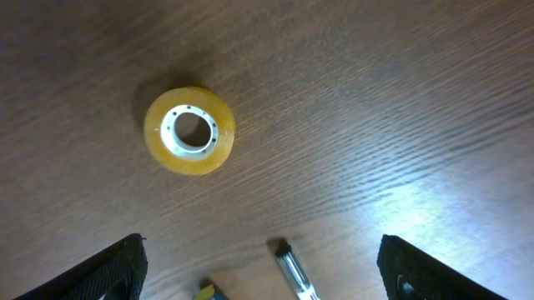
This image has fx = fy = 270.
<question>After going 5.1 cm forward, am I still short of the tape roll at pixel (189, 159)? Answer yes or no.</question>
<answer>yes</answer>
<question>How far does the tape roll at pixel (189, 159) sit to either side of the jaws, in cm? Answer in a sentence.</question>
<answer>Seen from the wrist camera, the tape roll at pixel (189, 159) is offset from the fingertips by 4.8 cm to the left.</answer>
